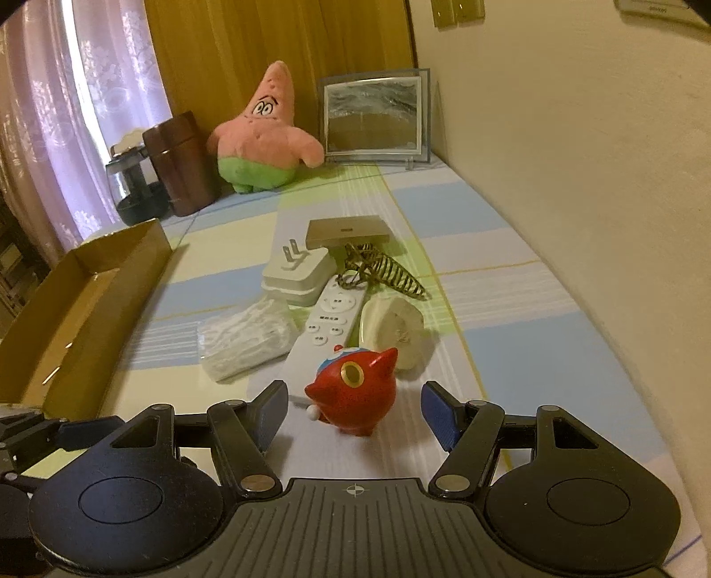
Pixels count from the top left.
<question>Kindly provide the distance between the counter at x=466, y=285 and the red toy at x=353, y=391. Report lengths in mm.</question>
<answer>179 millimetres.</answer>
<question>By how much does the camera's distance to the counter at x=466, y=285 exceed its distance to the red toy at x=353, y=391? Report lengths in mm.</question>
<answer>133 millimetres.</answer>
<question>Would you say the surface at x=227, y=376 is behind the surface at x=408, y=242, depth-wise, from the camera's view? True or false?</question>
<answer>False.</answer>
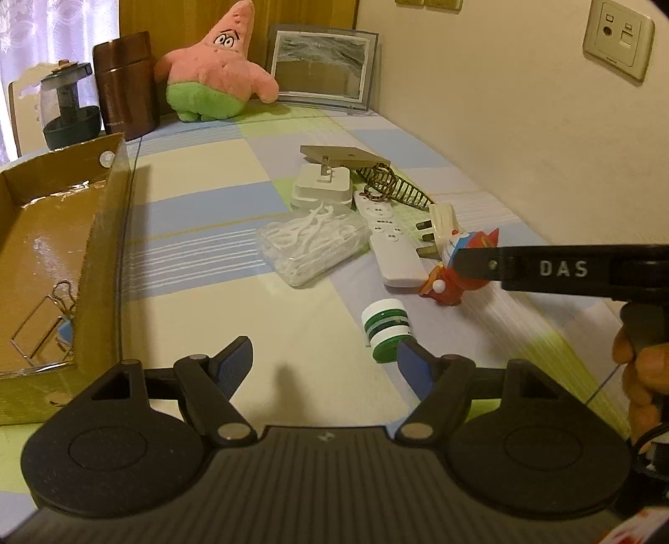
<question>Kindly provide the distance between the green-and-white spool at x=386, y=329 and the surface at x=569, y=127. Report lengths in mm.</question>
<answer>328 millimetres.</answer>
<question>Would you say the surface at x=113, y=217 is behind the green-and-white spool at x=386, y=329, depth-wise, from the camera's view? True or false?</question>
<answer>True.</answer>
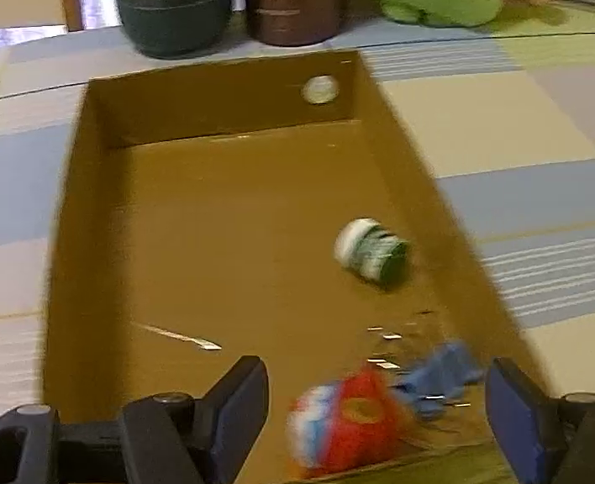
<question>Kindly provide the distance between the small green-and-white jar at x=371, y=253 and the open cardboard box at x=77, y=221. Report lengths in mm.</question>
<answer>176 millimetres.</answer>
<question>Would you say the small green-and-white jar at x=371, y=253 is behind the surface at x=156, y=197, depth-wise, from the camera's view? True or false?</question>
<answer>False.</answer>
